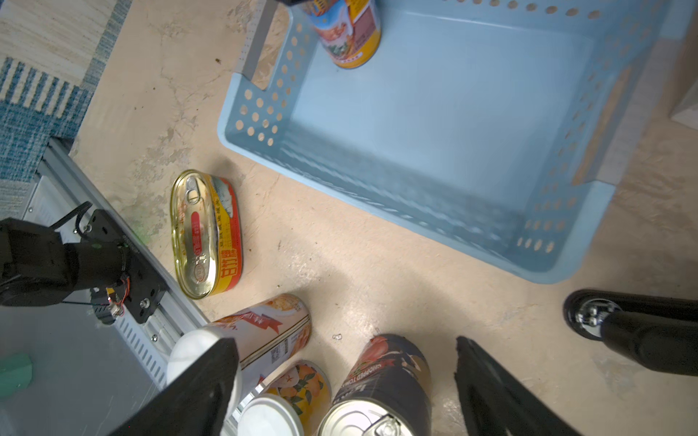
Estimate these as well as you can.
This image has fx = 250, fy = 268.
Out of the basket seen at (476, 137) and the dark can seen at (381, 403), which is closer to the end effector? Closest is the dark can.
In this image, how far are the gripper's fingertips from the yellow can seen at (207, 239) (mm)? Looks like 260 mm.
